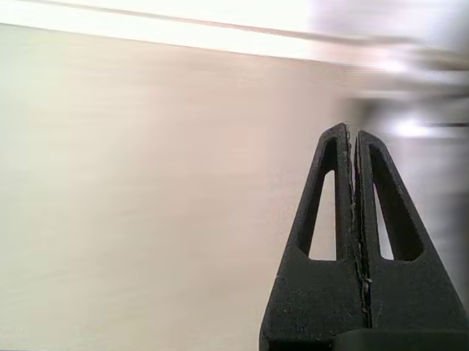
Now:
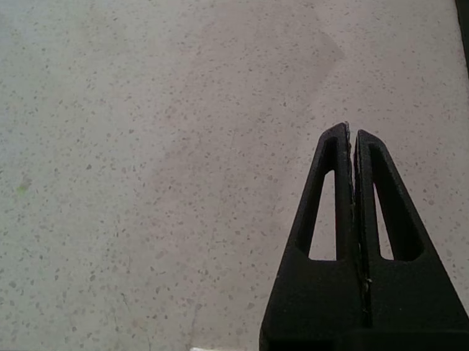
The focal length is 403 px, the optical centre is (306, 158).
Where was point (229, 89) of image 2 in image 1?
[167, 345]
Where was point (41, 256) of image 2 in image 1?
out of view
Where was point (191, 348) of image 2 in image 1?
out of view
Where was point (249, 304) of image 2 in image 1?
out of view
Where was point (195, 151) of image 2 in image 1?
out of view
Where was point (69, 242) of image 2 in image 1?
out of view
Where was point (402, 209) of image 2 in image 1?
on the gripper
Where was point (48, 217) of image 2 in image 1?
out of view
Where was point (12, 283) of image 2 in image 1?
out of view
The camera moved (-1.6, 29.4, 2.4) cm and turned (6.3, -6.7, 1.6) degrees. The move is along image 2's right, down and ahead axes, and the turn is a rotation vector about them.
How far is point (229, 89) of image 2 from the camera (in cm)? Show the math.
Same point in image 1: (167, 345)
Lens distortion: small
Corrected for the turn = (167, 345) rotated by (-6.3, 6.7, -1.6) degrees = (217, 398)
Parallax in y = 398 - 89 = 309 px
Pixels from centre = 398 - 158 = 240 px
Depth = (focal length * move down - pixels from centre * move ahead) / parallax = (403 * 29.4 - 240 * 2.4) / 309 = (11848.2 - 576) / 309 = 11272.2 / 309 = 36.5 cm
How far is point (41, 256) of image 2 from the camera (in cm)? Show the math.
Same point in image 1: out of view, so can't triangulate
Depth by eye: about 28.0 cm
